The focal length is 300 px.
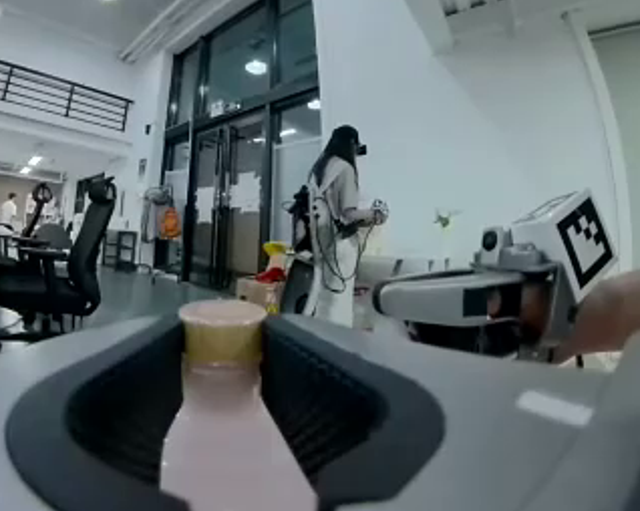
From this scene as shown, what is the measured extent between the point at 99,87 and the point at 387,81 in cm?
580.1

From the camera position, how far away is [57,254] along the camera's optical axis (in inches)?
45.58

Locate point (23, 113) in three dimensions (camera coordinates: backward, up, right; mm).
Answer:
(-3157, 2185, -4979)

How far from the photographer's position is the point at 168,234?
4209 millimetres

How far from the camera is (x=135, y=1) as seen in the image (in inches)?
146.60

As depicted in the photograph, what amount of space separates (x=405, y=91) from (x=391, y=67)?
297 mm

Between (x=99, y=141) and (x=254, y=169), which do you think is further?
(x=99, y=141)

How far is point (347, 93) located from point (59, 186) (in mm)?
7092

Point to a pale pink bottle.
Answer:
(230, 487)

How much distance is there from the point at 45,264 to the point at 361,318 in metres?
2.019

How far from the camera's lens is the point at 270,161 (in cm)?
376.0

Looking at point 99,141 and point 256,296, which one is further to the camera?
point 99,141

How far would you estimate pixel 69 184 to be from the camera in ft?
18.444

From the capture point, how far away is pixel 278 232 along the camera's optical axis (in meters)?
3.802

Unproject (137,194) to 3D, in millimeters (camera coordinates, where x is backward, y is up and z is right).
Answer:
(-4893, 1032, -3353)

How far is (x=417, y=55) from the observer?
2.449 metres

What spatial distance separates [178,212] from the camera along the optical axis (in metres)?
4.707

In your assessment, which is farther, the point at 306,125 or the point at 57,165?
the point at 57,165
